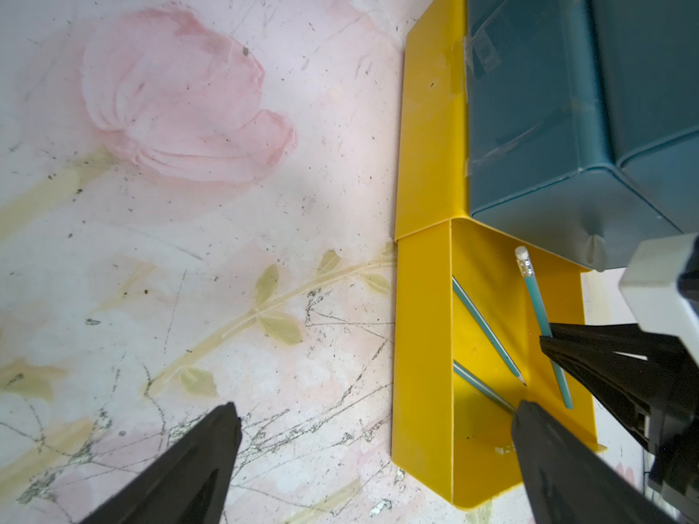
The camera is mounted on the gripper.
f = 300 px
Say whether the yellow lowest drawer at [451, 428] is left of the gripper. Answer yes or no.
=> No.
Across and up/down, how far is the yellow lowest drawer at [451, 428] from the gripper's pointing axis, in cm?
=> 4.4cm to the right, then 7.7cm down.
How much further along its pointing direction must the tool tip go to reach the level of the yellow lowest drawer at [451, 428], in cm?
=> Around 5.0cm.
